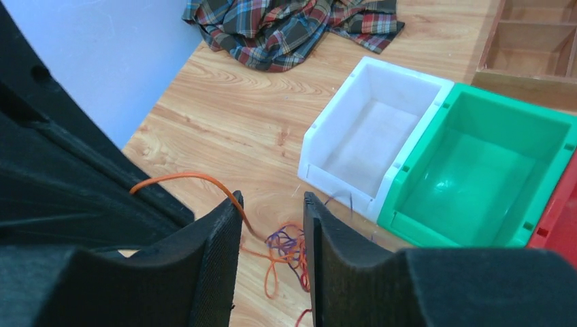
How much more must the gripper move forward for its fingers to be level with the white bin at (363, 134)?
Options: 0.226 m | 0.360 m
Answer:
0.226 m
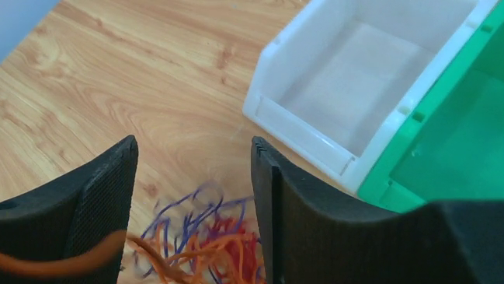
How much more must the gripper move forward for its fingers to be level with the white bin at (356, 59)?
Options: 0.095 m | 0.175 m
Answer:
0.175 m
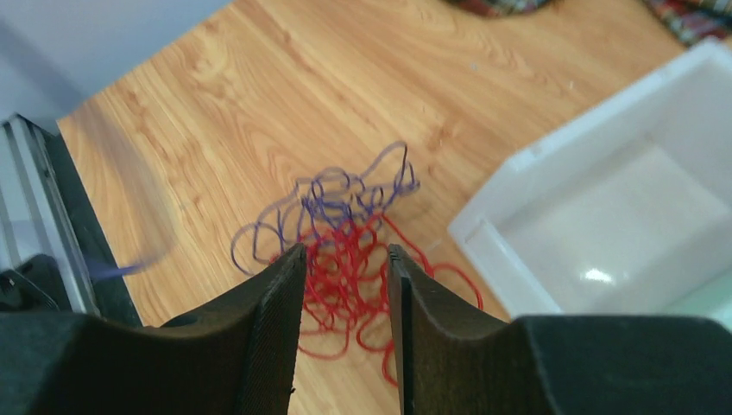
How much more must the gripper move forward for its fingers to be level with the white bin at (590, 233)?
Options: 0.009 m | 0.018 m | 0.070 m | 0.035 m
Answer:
0.070 m
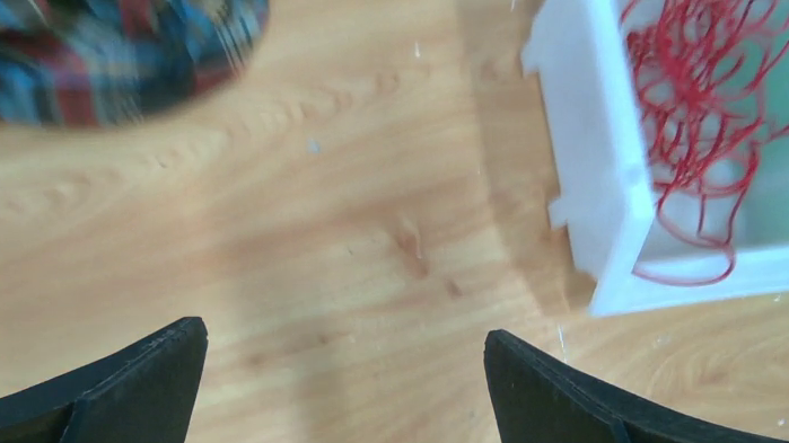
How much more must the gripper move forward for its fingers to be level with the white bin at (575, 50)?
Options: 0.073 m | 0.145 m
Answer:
0.145 m
